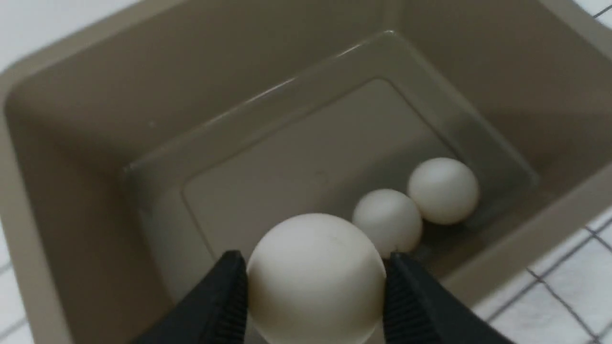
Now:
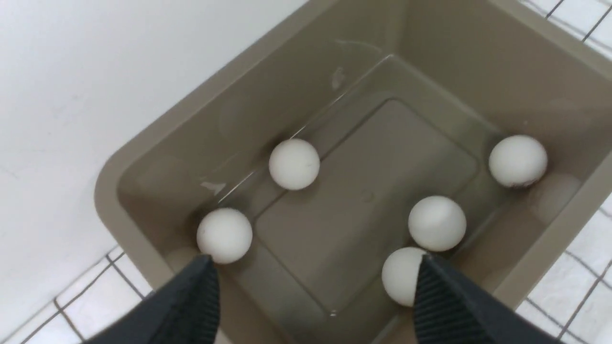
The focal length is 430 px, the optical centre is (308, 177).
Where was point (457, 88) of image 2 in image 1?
[459, 75]
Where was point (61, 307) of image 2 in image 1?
out of view
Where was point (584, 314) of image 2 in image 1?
out of view
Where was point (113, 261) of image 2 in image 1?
hidden
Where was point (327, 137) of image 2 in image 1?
[293, 107]
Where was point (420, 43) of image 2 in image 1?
[424, 17]
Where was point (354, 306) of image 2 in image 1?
hidden
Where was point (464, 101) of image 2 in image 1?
[466, 92]
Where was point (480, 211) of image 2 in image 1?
[452, 222]
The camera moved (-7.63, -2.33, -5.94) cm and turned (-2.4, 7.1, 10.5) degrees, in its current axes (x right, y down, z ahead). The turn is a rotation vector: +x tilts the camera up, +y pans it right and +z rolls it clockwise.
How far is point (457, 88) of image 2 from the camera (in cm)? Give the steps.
Match in image 1: (459, 75)
Lens distortion: small
Corrected for the turn = (459, 75) rotated by (2.4, -7.1, -10.5) degrees = (381, 39)
Shift in x = 381 - 457 = -76 px
Pixels from centre = 381 - 308 = 73 px
Depth = (focal length * move right - pixels from centre * move ahead) / shift = (430 * (-7.63) - 73 * (-5.94)) / (-76) = (-3280.9 - (-433.62)) / (-76) = -2847.28 / (-76) = 37.5 cm
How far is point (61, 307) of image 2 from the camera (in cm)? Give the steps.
Match in image 1: out of view, so can't triangulate
Depth by eye ~ 32.4 cm
